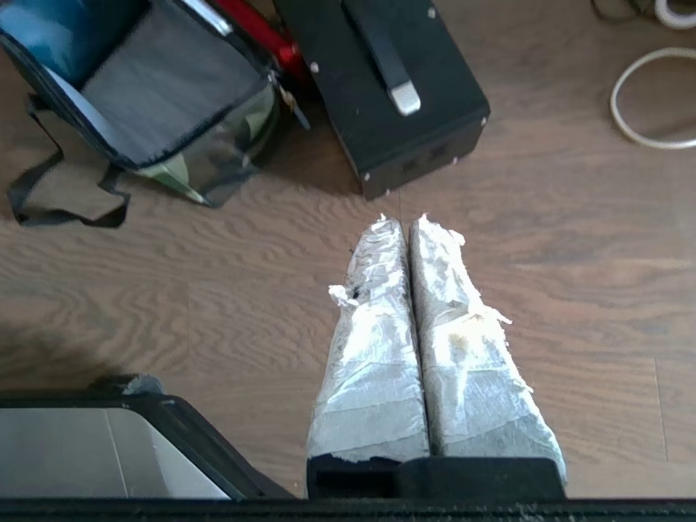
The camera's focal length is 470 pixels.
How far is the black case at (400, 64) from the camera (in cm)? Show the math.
True size ≈ 16.3 cm
Opposite edges: (323, 100), (453, 40)
Size in the image = sqrt((453 - 323)^2 + (100 - 40)^2) = 143 px
Depth = focal length * true size / size in the image = 470 * 16.3 / 143 = 53.6 cm
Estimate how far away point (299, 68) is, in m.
0.585
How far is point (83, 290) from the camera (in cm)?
67.1
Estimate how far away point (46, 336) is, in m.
0.665
